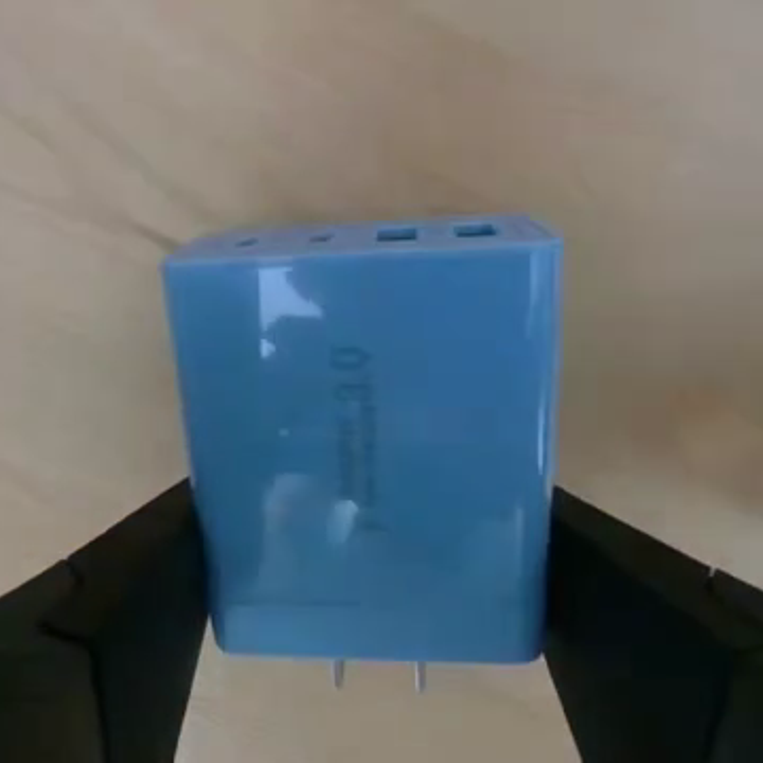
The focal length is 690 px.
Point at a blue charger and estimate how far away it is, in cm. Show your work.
Position in the image: (361, 433)
Endpoints: (189, 467), (553, 446)
Size in the image = √((553 - 189)² + (467 - 446)²) = 365 px
Actual size ≈ 4.5 cm
Distance = focal length × actual size / size in the image = 690 × 4.5 / 365 = 8.5 cm
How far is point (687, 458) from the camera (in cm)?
10.5
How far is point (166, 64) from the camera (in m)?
0.099
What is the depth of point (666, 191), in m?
0.094
